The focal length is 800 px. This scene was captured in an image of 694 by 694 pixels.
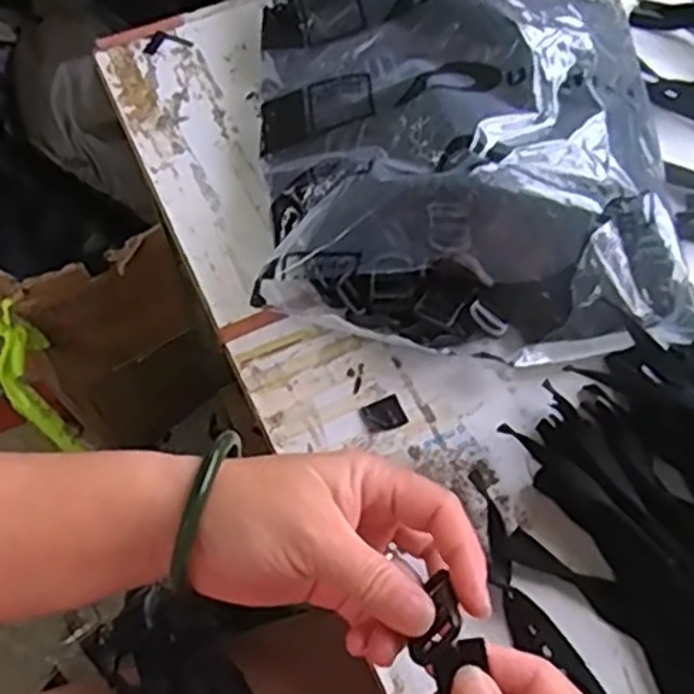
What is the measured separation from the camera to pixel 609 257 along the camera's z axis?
473mm

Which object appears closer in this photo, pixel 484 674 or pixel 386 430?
pixel 484 674

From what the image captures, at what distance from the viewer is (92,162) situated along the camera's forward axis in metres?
1.00

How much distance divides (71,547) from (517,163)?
30.0 cm

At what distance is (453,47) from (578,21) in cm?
8.3

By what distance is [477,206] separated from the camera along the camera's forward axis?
483 mm

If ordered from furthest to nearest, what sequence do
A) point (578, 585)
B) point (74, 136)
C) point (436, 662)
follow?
point (74, 136), point (578, 585), point (436, 662)

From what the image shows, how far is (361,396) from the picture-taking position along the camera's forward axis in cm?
48.1

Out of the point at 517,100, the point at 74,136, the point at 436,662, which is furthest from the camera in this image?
the point at 74,136

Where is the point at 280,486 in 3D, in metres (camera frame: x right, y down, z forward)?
(-0.027, 0.057, 0.332)

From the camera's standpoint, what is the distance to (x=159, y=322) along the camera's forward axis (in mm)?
936

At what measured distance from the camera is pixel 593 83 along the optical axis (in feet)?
1.60

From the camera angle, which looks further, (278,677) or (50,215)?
(50,215)

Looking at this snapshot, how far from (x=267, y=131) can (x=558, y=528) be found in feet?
1.02

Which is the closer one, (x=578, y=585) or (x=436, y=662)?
(x=436, y=662)

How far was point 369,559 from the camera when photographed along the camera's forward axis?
0.33 m

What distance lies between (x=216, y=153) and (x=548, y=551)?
33.7 cm

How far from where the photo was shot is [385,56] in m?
0.54

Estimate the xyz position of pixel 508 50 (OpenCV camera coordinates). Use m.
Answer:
(0.105, -0.192, 0.509)

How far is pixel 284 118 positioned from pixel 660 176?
25.2 cm

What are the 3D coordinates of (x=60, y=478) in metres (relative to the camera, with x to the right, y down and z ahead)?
(-0.118, 0.054, 0.333)

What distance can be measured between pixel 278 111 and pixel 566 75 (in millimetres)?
188

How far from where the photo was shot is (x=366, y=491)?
34.4cm
